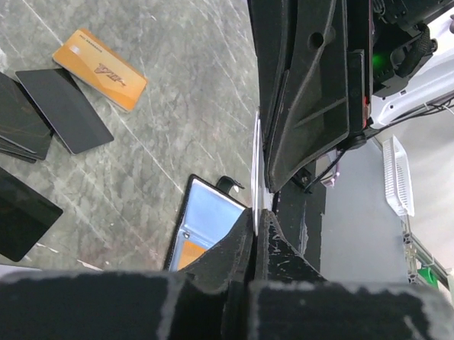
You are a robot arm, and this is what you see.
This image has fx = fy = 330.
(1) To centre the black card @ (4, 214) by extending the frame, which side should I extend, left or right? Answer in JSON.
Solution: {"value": "left"}
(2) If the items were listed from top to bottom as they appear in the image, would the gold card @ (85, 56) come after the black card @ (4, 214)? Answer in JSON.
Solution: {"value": "no"}
